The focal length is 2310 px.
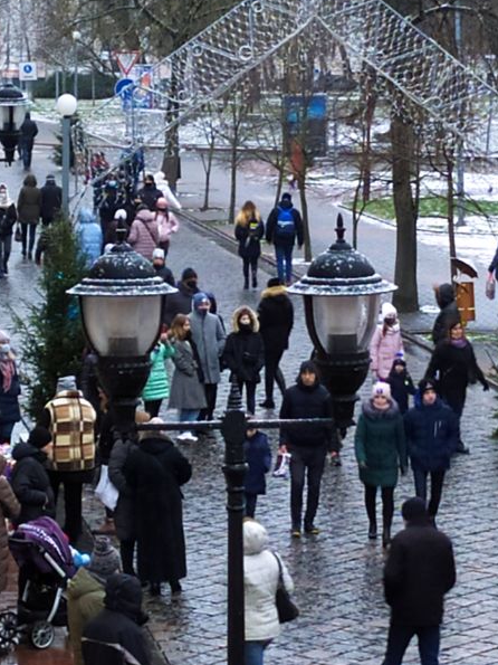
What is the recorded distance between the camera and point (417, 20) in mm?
32814

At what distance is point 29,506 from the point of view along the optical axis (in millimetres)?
15807

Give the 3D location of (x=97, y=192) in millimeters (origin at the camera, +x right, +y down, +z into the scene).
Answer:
(-2269, -2093, 34571)

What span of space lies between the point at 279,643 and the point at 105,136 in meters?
14.7

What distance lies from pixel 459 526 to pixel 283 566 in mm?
6464

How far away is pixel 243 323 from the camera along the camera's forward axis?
2275cm

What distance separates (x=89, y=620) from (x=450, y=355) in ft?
30.9

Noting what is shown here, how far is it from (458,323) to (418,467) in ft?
11.2

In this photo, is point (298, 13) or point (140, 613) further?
point (298, 13)

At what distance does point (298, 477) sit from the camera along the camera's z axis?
18931 mm

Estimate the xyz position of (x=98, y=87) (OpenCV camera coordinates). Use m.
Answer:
(-5.02, -8.17, 76.94)

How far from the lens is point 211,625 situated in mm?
16577

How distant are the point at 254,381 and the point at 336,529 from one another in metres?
4.10

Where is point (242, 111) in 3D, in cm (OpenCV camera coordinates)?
(-11, -384, 4003)

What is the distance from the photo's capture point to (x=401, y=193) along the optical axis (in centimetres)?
3199

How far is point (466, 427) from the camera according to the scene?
24.4m

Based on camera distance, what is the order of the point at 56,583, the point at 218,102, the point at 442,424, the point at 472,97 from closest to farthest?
the point at 56,583
the point at 442,424
the point at 472,97
the point at 218,102

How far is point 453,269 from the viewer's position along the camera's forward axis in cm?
3049

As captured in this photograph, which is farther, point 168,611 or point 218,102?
point 218,102

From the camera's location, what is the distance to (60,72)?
61.2 metres

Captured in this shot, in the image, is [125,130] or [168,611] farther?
[125,130]

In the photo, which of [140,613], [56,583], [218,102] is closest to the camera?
[140,613]

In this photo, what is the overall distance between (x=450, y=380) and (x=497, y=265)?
30.8ft
